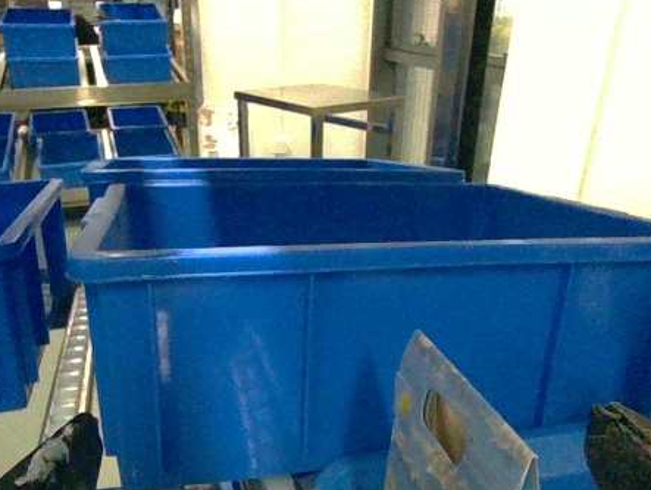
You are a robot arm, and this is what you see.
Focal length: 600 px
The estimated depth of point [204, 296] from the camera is 14 inches.
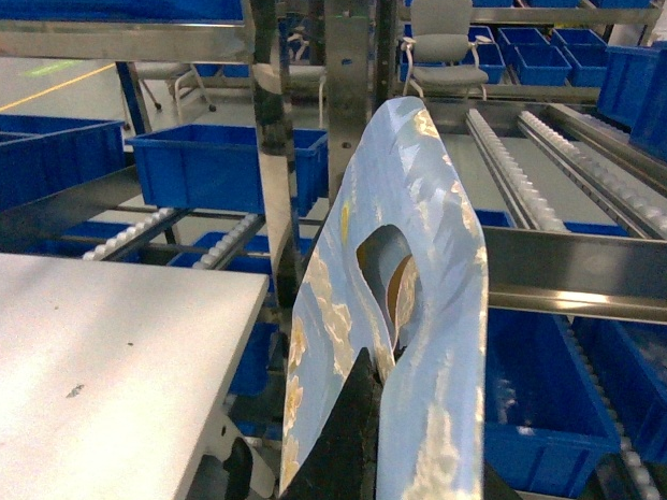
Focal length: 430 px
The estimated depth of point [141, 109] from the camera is 51 inches.
